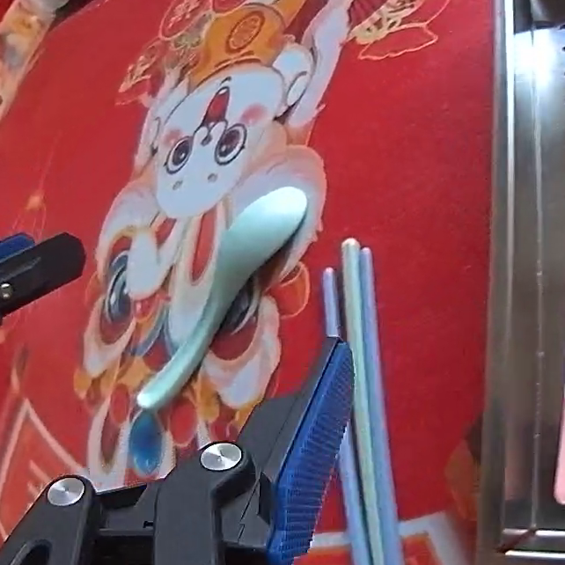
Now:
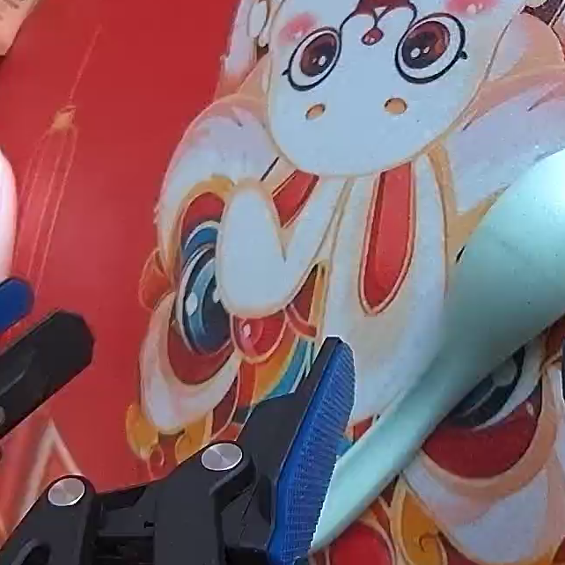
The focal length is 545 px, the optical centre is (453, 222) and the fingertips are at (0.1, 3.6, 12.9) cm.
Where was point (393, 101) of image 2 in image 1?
[211, 175]
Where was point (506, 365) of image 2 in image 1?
[245, 299]
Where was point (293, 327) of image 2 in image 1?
[160, 299]
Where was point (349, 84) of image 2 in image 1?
[193, 168]
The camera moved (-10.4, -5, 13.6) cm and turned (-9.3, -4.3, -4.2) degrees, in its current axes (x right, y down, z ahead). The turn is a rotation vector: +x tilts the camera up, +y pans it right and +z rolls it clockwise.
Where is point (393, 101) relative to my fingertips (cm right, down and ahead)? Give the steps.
Match in image 1: (211, 175)
Lens distortion: too large to triangulate
Estimated depth ~ 18.4 cm
Right of the camera = (x - centre x) * depth / focal length = (393 - 453) * 18.4 / 545 = -2.0 cm
Down from the camera = (y - centre y) * depth / focal length = (101 - 222) * 18.4 / 545 = -4.1 cm
Offset = (right, down, depth) - fingertips = (-2.0, -4.1, 18.4) - (0.1, 3.6, 12.9) = (-2.1, -7.7, 5.5) cm
Would the fingertips close on that exact spot? no
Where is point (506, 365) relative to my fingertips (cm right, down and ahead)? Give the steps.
Match in image 1: (245, 299)
Lens distortion: too large to triangulate
Estimated depth ~ 14.3 cm
Right of the camera = (x - centre x) * depth / focal length = (506 - 453) * 14.3 / 545 = 1.4 cm
Down from the camera = (y - centre y) * depth / focal length = (365 - 222) * 14.3 / 545 = 3.8 cm
Offset = (right, down, depth) - fingertips = (1.4, 3.8, 14.3) - (0.1, 3.6, 12.9) = (1.3, 0.2, 1.4) cm
Would the fingertips close on that exact spot? maybe
